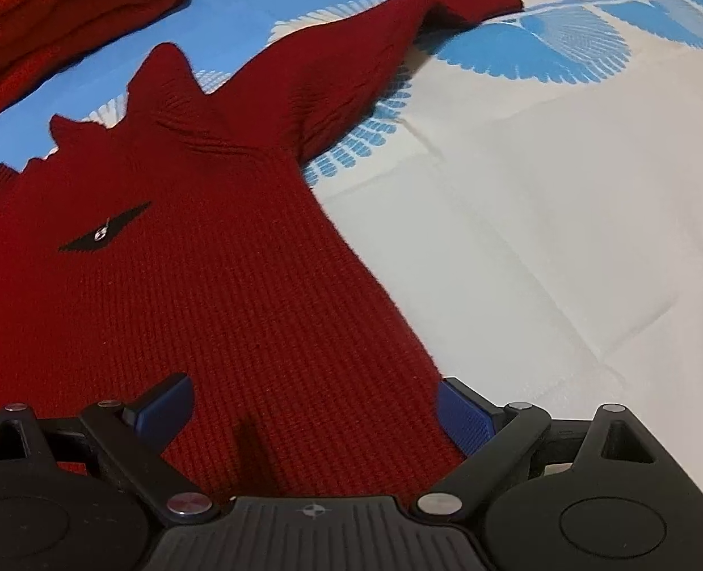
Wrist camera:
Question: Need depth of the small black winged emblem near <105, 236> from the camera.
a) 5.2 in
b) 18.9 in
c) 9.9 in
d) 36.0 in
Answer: c) 9.9 in

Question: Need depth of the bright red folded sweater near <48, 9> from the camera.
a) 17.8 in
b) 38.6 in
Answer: a) 17.8 in

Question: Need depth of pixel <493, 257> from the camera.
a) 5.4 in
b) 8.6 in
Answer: b) 8.6 in

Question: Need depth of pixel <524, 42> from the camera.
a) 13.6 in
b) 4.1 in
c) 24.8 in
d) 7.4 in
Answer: a) 13.6 in

